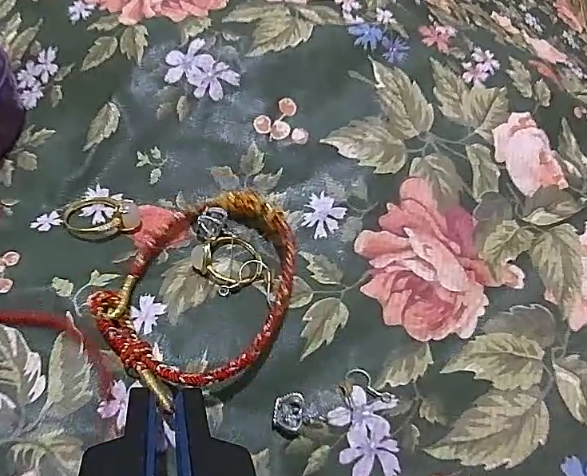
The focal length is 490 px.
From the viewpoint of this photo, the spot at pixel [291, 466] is 118 millimetres away.
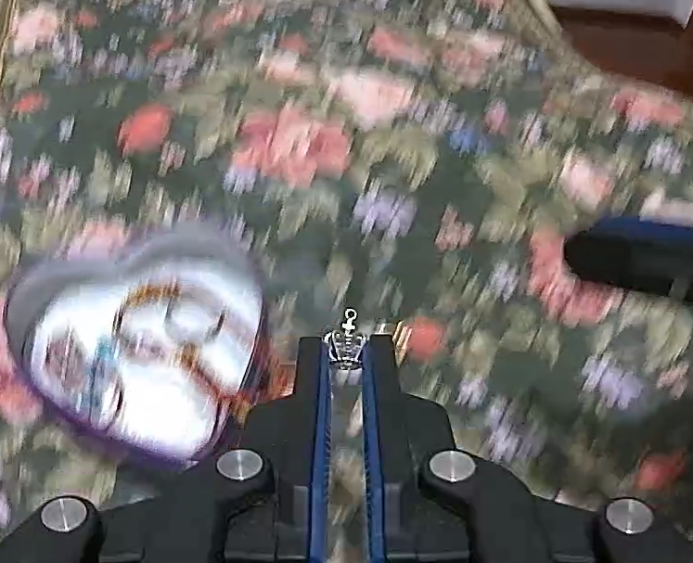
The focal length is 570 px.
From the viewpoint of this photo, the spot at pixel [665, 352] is 241 millimetres away.
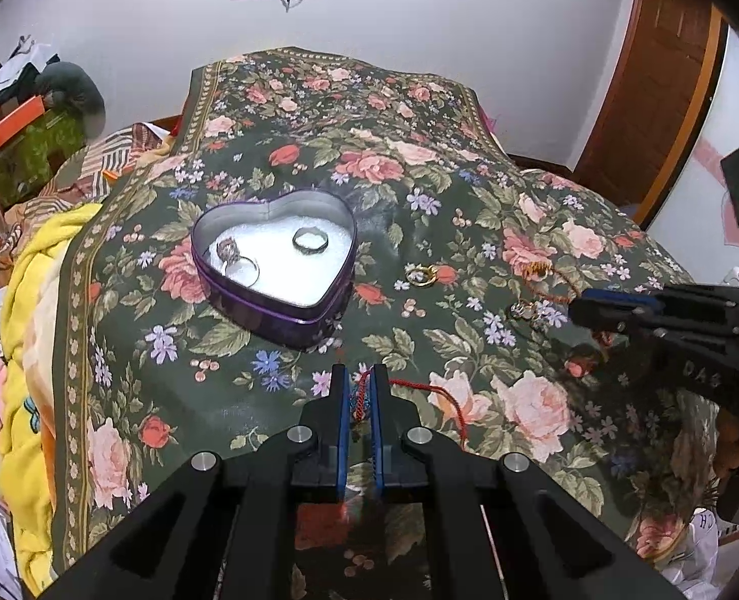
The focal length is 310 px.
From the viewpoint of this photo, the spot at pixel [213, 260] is 161 millimetres away.
